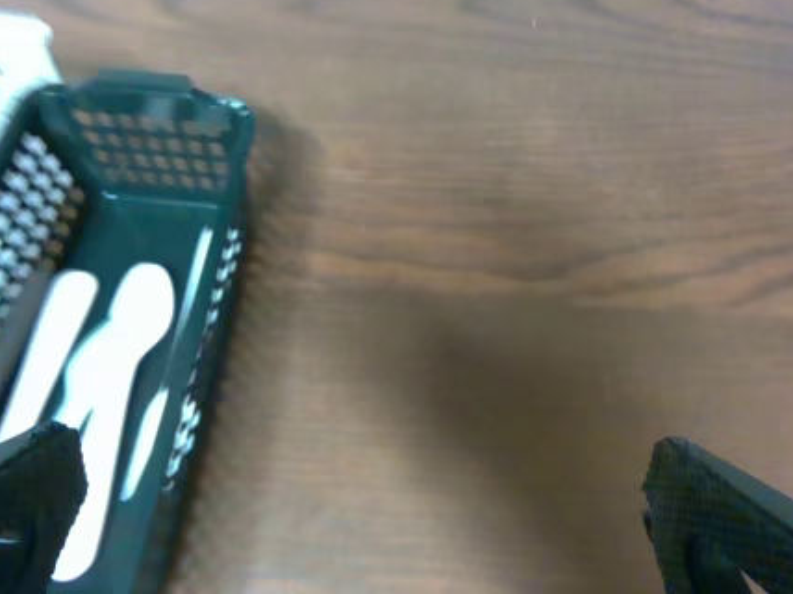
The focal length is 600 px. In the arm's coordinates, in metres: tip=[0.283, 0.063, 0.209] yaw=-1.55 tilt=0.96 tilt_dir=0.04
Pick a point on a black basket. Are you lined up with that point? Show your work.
Black basket: pixel (108, 195)
Going straight down, the gripper lands at: (374, 565)
Error right in the image ~ -0.167 m
Error up in the image ~ 0.209 m
Image right, in the arm's axes = (cos(yaw), sin(yaw)) = (cos(-1.55), sin(-1.55)) = (0.021, -1.000)
Image up, in the arm's axes = (-sin(yaw), cos(yaw)) = (1.000, 0.021)
Move = error right * image right + error up * image up = -0.167 * (0.021, -1.000) + 0.209 * (1.000, 0.021) = (0.205, 0.171) m
New position = tip + move = (0.283, 0.063) + (0.205, 0.171) = (0.488, 0.234) m
Distance to move = sqrt(0.205**2 + 0.171**2) = 0.267 m
Lined up (within 0.02 m)? 0.267 >= 0.02, so no
